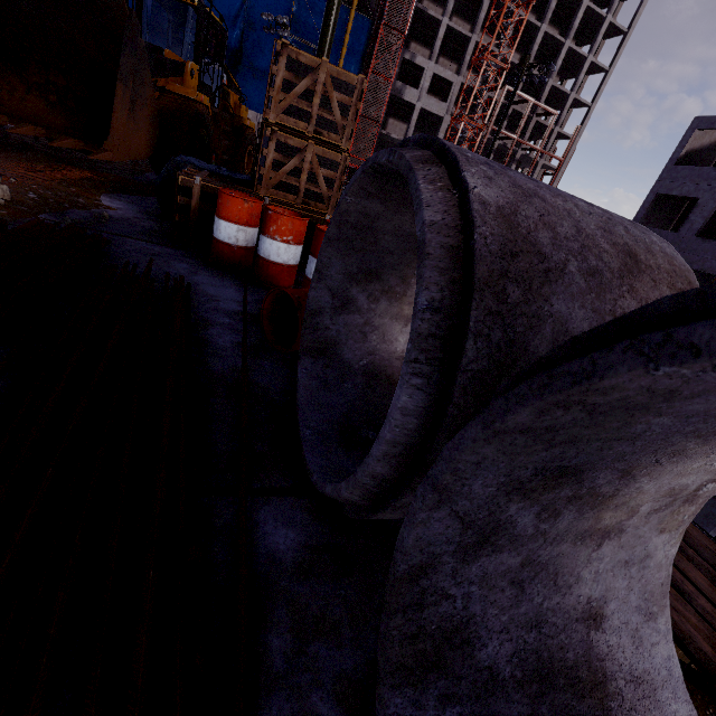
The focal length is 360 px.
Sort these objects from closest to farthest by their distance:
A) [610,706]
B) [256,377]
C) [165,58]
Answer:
1. [610,706]
2. [256,377]
3. [165,58]

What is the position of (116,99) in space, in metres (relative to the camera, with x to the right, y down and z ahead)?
(-3.86, -4.15, 5.73)

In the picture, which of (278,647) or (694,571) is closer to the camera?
(278,647)

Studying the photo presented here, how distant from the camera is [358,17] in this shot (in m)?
36.0

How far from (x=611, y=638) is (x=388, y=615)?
899 mm

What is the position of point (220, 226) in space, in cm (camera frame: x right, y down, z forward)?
(-171, -164, 448)

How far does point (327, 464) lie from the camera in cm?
187

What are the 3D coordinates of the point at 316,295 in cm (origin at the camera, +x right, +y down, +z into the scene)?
(-28, -41, 239)

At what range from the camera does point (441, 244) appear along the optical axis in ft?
3.42

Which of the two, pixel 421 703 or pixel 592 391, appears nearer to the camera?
pixel 592 391

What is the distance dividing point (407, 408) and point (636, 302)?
0.91 meters

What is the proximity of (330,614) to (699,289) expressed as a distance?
1523 mm

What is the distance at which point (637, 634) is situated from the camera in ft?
4.24

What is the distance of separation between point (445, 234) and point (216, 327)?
8.54ft

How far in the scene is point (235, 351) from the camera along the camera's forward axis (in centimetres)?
290

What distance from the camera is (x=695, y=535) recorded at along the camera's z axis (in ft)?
9.37

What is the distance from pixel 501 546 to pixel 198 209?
215 inches

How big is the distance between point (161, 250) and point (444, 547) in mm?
4875

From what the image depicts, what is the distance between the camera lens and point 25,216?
4121 millimetres

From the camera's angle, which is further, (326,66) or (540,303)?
(326,66)

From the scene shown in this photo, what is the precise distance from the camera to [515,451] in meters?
0.80

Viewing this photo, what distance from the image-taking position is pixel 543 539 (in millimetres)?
1097

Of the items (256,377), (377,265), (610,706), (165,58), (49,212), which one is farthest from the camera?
(165,58)
